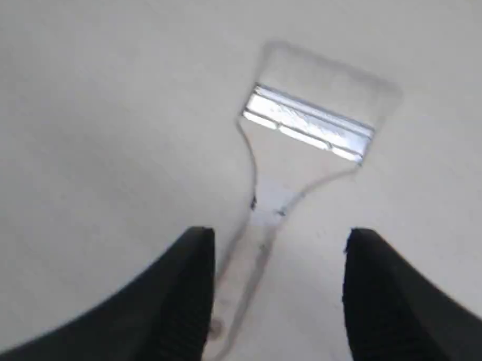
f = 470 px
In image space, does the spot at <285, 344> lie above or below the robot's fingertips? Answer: In the picture, the spot at <285, 344> is below the robot's fingertips.
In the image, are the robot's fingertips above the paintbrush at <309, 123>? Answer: No.
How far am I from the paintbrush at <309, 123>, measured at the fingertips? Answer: It measures 9 inches.
